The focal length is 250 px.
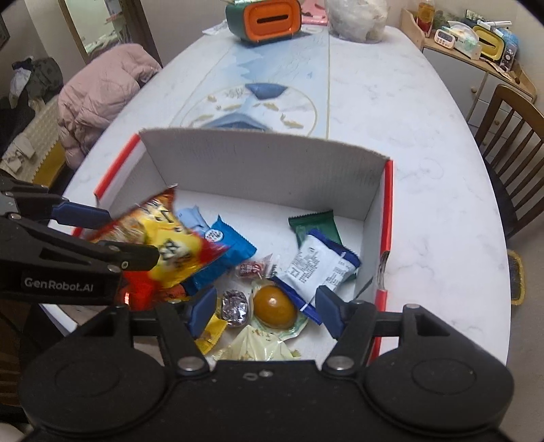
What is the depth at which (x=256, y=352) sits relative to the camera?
193mm

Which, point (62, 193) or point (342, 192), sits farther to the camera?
point (62, 193)

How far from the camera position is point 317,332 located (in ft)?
0.781

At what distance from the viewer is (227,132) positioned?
236 millimetres

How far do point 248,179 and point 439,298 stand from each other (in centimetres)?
26.6

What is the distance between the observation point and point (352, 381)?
5.1cm

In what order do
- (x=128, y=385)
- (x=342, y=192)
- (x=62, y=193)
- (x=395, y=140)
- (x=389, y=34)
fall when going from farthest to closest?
(x=62, y=193) > (x=389, y=34) > (x=395, y=140) > (x=342, y=192) > (x=128, y=385)

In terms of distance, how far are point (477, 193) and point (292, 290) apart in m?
0.337

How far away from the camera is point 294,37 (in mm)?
622

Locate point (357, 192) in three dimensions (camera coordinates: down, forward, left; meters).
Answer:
(-0.041, 0.254, -0.095)

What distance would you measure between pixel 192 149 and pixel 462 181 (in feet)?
1.304

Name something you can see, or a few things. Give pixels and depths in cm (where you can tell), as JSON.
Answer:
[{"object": "pink jacket", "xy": [101, 91], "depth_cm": 78.5}, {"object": "white bag", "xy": [357, 17]}, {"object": "green packet", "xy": [314, 224], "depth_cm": 28.5}, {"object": "white cardboard box", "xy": [254, 163], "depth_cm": 26.4}, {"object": "blue packet", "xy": [224, 241]}, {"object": "silver foil candy", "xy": [235, 308], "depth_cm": 22.7}]

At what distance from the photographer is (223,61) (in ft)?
1.834

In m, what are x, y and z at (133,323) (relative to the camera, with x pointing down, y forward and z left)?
(0.033, 0.079, 0.049)

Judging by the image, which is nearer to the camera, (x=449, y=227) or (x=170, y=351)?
(x=170, y=351)

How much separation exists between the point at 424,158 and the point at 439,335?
0.363 metres

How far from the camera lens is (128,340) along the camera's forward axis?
0.062 metres

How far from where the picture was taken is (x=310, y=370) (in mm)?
55
